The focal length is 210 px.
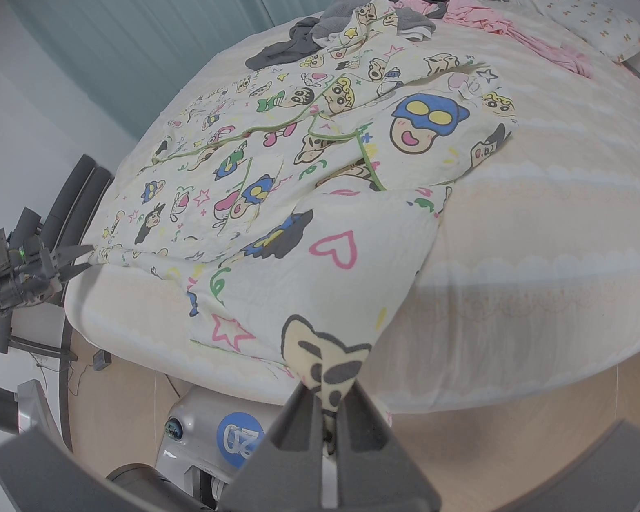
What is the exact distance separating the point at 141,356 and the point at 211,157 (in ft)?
0.843

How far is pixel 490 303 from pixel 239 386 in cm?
17.6

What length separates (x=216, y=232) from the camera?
18.0cm

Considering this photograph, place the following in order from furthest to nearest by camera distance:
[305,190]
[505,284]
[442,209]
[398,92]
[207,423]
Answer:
1. [207,423]
2. [398,92]
3. [305,190]
4. [442,209]
5. [505,284]

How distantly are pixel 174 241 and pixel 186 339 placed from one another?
0.337 feet

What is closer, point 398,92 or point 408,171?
point 408,171

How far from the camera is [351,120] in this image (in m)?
0.189

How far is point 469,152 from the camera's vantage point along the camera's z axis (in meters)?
0.122

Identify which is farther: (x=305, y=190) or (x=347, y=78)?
(x=347, y=78)

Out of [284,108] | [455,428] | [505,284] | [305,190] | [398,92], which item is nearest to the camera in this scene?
[505,284]

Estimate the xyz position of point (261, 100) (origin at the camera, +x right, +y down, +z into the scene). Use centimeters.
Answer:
(-9.0, -23.9, 27.5)

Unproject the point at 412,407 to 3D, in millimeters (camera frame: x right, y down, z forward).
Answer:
(56, 91, 104)

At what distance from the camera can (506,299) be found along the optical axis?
95 mm

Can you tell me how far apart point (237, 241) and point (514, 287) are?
19.6cm

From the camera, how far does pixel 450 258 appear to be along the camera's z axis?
0.376 ft

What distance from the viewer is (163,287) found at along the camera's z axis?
7.12 inches

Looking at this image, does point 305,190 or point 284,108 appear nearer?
point 305,190

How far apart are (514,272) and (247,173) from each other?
0.772ft

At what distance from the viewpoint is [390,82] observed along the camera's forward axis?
0.640ft

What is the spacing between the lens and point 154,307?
0.177 metres

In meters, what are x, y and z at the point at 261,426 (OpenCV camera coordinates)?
(-0.091, 0.259, 0.261)

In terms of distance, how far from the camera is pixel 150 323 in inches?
6.83

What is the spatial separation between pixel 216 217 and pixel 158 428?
925 mm
